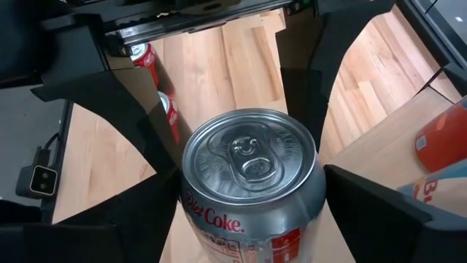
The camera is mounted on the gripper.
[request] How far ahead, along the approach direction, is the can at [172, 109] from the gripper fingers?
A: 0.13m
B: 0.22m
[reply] B
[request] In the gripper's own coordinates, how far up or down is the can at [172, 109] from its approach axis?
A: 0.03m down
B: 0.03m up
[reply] A
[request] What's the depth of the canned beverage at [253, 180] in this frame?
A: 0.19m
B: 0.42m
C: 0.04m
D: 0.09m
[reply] D
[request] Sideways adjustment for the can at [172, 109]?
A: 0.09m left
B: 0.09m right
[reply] A
